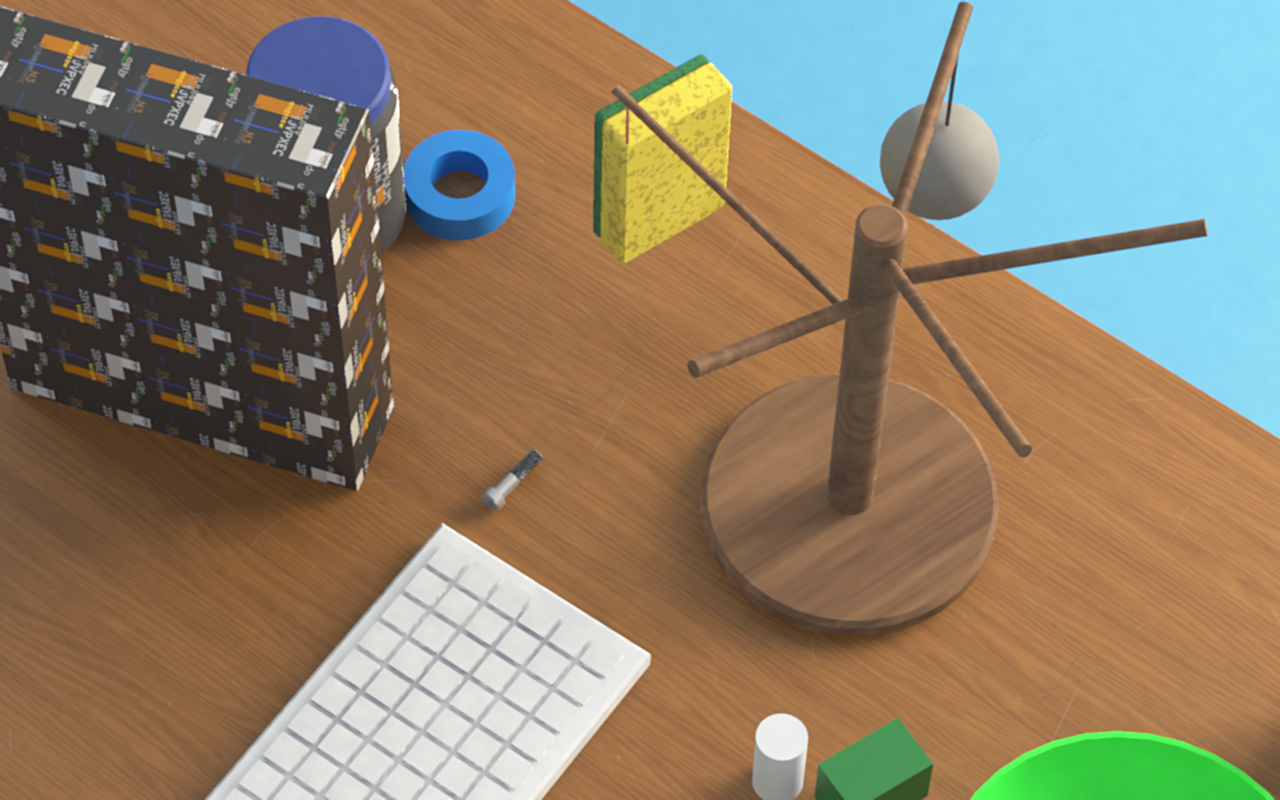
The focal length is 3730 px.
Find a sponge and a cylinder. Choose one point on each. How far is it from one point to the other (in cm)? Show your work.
Sponge: pixel (649, 170), depth ≈ 182.5 cm
Cylinder: pixel (779, 757), depth ≈ 179.4 cm
Difference in the image plane ≈ 29.1 cm
Depth difference = 182.5 − 179.4 = 3.1 cm
Distance = √(difference in the image plane² + depth difference²) = √(29.1² + 3.1²) = 29.3 cm
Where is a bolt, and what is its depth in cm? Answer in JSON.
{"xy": [510, 481], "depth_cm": 191.9}
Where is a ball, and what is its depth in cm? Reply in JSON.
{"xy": [946, 163], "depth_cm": 187.3}
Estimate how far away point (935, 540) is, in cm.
189.8
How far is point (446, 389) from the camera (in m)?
1.96
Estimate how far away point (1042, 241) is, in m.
2.79
